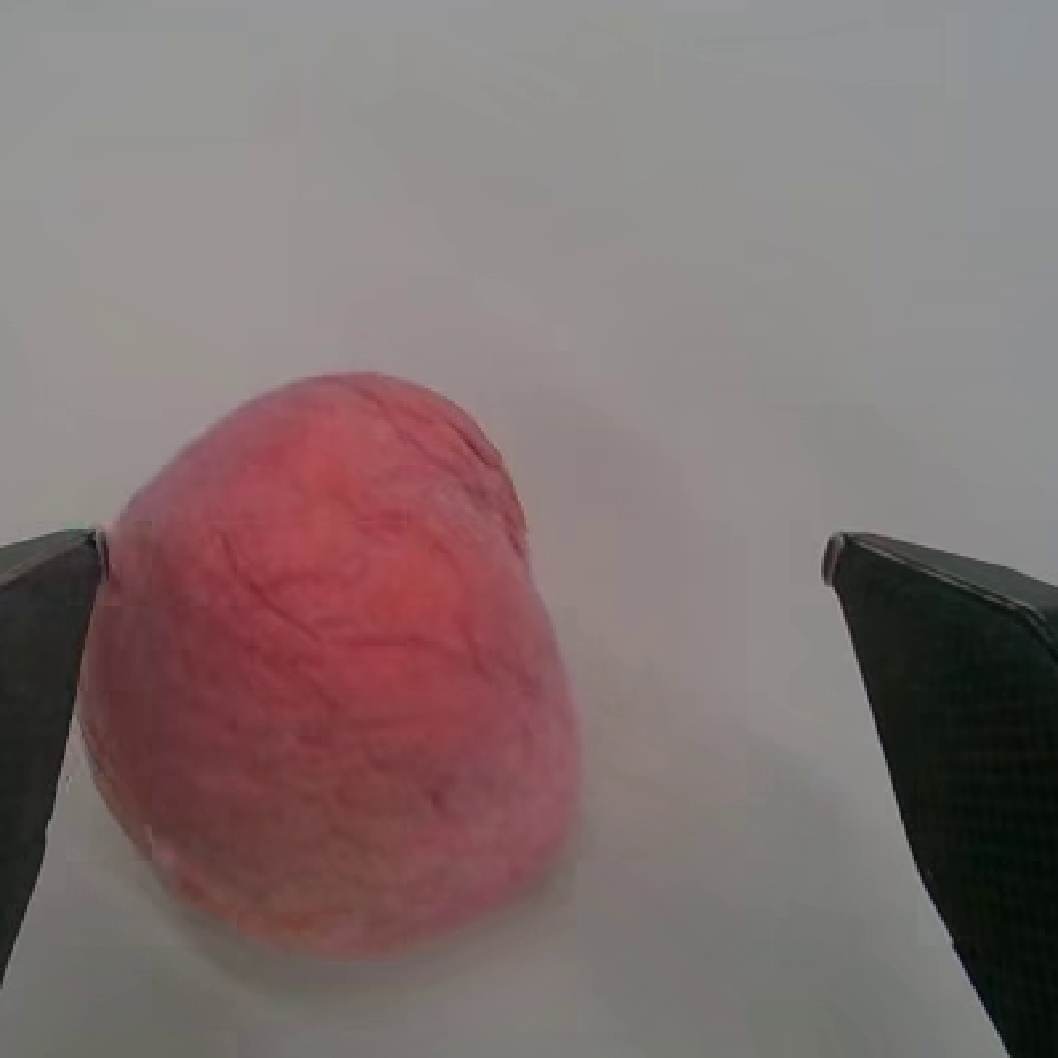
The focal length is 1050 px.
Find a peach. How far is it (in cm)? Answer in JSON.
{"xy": [325, 665], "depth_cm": 8.8}
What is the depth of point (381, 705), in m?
0.089
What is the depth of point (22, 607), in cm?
7.9
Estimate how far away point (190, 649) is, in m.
0.091
